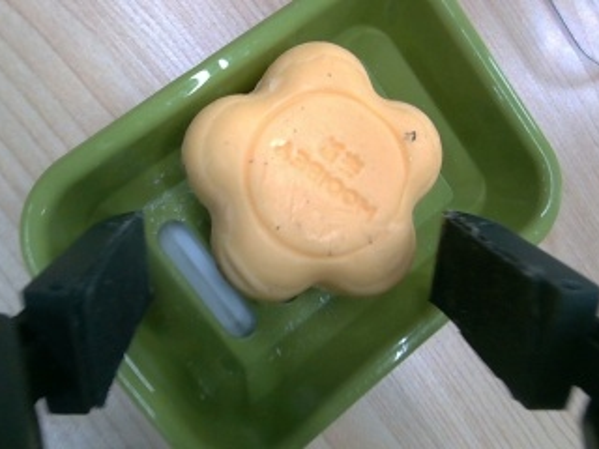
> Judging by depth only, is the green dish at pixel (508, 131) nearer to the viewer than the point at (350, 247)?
no
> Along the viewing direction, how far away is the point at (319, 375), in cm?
11 cm
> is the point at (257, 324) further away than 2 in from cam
yes
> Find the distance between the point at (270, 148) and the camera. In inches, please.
3 in
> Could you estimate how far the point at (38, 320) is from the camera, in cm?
6 cm
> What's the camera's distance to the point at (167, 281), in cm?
12 cm
